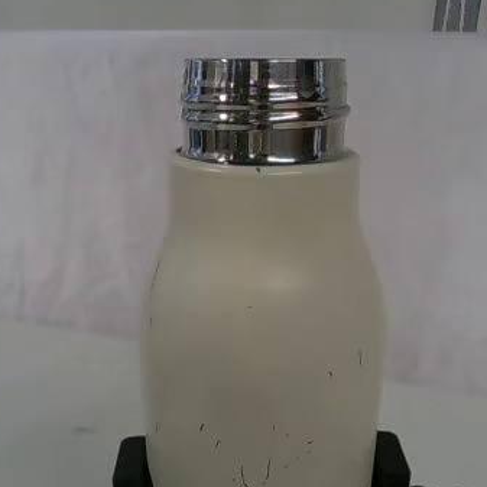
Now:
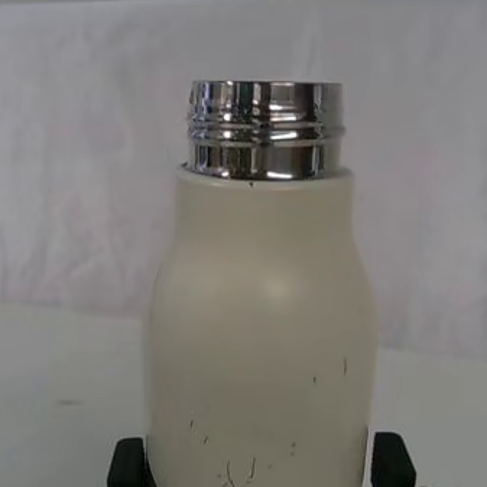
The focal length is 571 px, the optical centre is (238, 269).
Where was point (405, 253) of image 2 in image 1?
[419, 287]
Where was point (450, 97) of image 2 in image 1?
[467, 136]
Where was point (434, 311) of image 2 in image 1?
[446, 345]
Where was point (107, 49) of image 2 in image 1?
[131, 78]
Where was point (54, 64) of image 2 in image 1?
[78, 90]
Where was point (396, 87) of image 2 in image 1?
[414, 124]
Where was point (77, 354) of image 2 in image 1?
[92, 379]
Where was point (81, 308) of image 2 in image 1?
[95, 329]
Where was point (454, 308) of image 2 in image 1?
[466, 343]
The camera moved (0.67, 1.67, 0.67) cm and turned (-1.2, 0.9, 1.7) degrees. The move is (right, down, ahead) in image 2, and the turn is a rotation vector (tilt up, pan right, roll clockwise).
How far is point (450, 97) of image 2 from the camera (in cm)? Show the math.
In image 1: (467, 136)
Lens distortion: small
Without the rotation = (467, 136) rotated by (1.2, -0.9, -1.7) degrees = (454, 118)
Disparity in y = 118 − 97 = 21 px
Pixels from centre = 118 − 269 = -151 px
Depth = (focal length × move down − pixels from centre × move ahead) / disparity = (571 × 1.67 − (-151) × 0.67) / 21 = (953.57 − (-101.17)) / 21 = 1054.74 / 21 = 50.2 cm
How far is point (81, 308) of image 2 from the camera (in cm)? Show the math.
In image 1: (95, 329)
Lens distortion: small
Without the rotation = (95, 329) rotated by (1.2, -0.9, -1.7) degrees = (87, 322)
Disparity in y = 322 − 308 = 14 px
Pixels from centre = 322 − 269 = 53 px
Depth = (focal length × move down − pixels from centre × move ahead) / disparity = (571 × 1.67 − 53 × 0.67) / 14 = (953.57 − 35.51) / 14 = 918.06 / 14 = 65.6 cm
